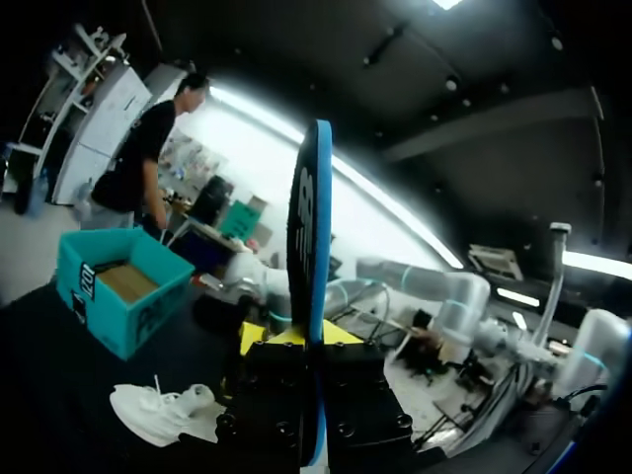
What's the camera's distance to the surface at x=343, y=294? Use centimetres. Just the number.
58.7
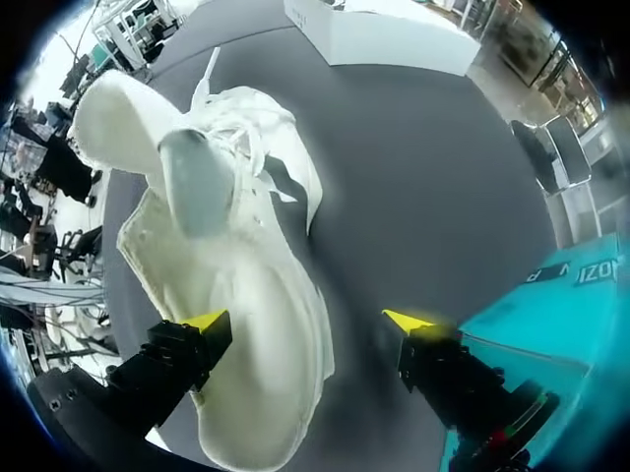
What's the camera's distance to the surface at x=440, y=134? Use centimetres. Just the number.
19.5
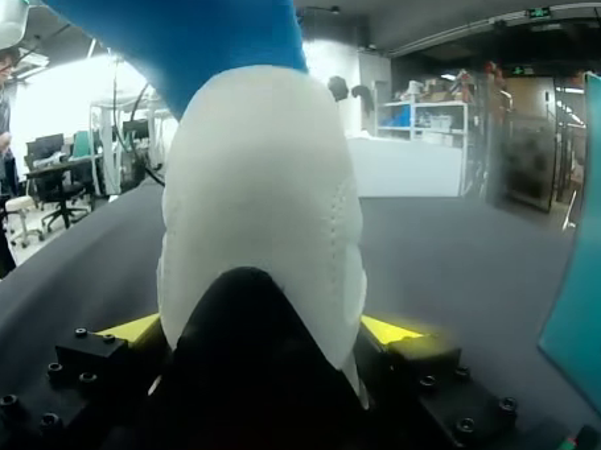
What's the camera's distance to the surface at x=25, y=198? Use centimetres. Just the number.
183.3
